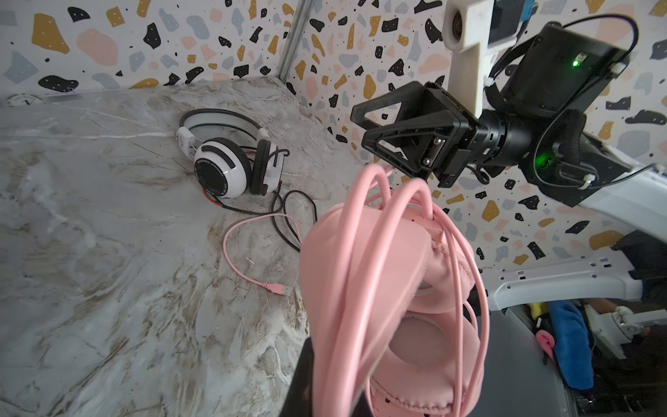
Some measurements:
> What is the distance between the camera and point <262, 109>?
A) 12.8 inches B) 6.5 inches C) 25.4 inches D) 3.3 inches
C)
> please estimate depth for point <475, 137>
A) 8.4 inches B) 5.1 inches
A)
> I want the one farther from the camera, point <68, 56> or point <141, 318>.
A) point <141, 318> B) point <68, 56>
B)
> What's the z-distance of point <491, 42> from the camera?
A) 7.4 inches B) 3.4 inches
A)
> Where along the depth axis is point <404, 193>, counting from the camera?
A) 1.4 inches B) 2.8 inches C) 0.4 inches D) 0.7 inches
B)
